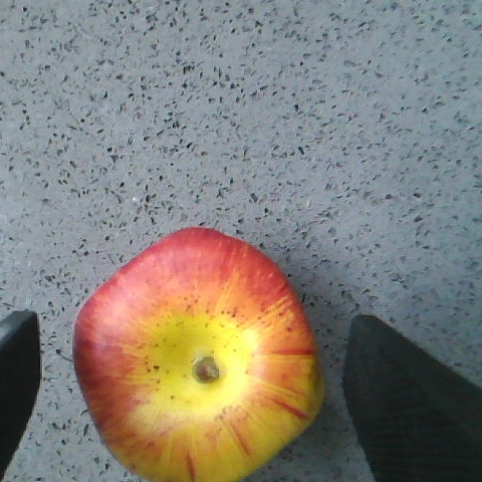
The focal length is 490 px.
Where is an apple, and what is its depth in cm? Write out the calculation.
Position in the image: (201, 381)
Edges: (130, 262), (263, 462)
Size in pixels = √((263 − 130)² + (462 − 262)²) = 240 px
Real size ≈ 6.0 cm
Distance from the camera = focal length × real size / size in pixels = 490 × 6.0 / 240 = 12.2 cm
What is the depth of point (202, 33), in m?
0.203
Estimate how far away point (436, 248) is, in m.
0.195
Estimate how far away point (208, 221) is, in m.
0.194
